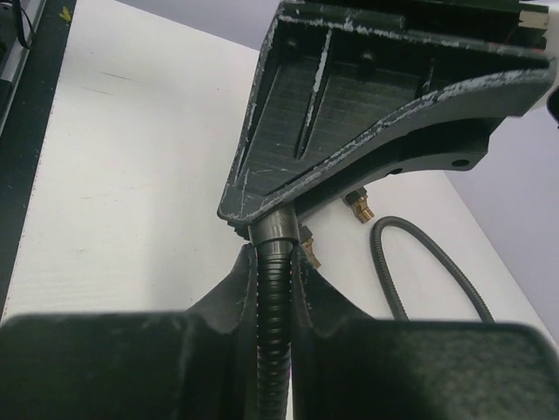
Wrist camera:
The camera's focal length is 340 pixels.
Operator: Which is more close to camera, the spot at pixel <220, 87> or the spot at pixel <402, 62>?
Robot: spot at pixel <402, 62>
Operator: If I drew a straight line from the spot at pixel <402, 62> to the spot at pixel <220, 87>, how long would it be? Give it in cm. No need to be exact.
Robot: 45
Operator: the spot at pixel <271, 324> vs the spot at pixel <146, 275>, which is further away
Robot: spot at pixel <146, 275>
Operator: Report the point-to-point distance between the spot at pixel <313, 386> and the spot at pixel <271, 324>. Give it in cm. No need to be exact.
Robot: 7
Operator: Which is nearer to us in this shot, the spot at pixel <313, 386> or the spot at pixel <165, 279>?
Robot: spot at pixel <313, 386>
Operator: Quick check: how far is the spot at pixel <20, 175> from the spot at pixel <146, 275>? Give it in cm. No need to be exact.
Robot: 14
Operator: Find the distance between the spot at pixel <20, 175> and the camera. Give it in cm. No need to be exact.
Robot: 30
